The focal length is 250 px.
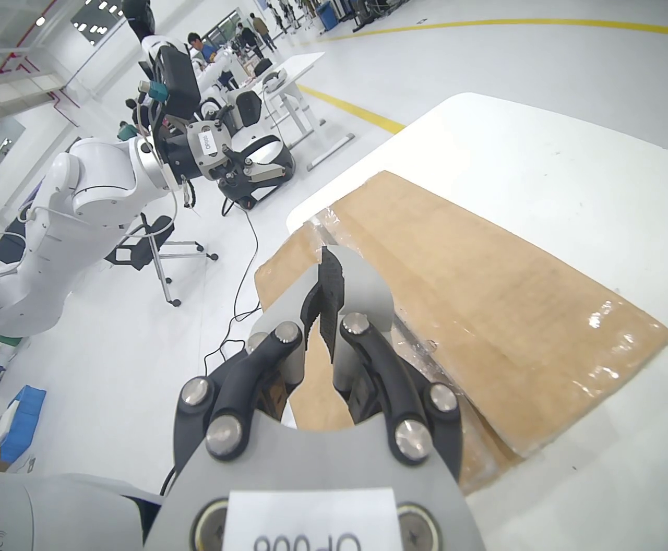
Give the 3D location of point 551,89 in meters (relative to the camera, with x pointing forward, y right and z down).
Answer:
(1.267, 1.306, -1.021)

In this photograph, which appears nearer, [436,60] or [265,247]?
[265,247]

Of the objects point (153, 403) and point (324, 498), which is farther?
point (153, 403)

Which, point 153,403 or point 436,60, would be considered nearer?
point 153,403

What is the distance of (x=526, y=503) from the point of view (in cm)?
21.3

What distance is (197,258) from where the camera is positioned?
2252mm

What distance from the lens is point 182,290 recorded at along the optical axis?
2.078 meters

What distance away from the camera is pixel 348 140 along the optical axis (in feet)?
6.841

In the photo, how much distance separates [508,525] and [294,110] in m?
2.865

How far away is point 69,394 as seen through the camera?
2041 mm

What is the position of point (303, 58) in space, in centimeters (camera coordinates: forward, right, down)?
(186.2, -14.1, -162.9)

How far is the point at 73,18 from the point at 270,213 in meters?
6.216

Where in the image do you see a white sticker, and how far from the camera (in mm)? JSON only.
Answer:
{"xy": [313, 516], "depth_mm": 48}

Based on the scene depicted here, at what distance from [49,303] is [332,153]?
210.4 cm

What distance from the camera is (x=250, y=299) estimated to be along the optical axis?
1623mm

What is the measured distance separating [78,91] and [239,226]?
5.619 m

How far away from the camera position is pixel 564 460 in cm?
21.5

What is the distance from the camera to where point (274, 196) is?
2.203 meters
